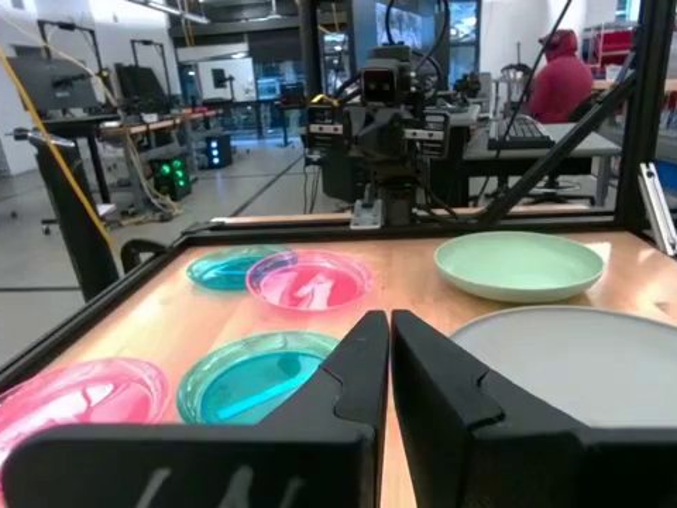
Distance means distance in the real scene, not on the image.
Question: How far is point 645,319 located from point 636,339?
Answer: approx. 1.3 inches

Question: How far does point 636,339 lie from the point of view of this shot?
Answer: approx. 16.1 inches

Question: How far off is point 281,82 from whoever took this picture?
Answer: approx. 199.6 inches

Question: What depth does the camera see point 408,102 at?
Answer: approx. 23.2 inches

Question: What's the camera depth reading for point 291,273?
Answer: approx. 24.9 inches

Question: Give me the range from the camera to point 113,50.
Answer: approx. 190.2 inches

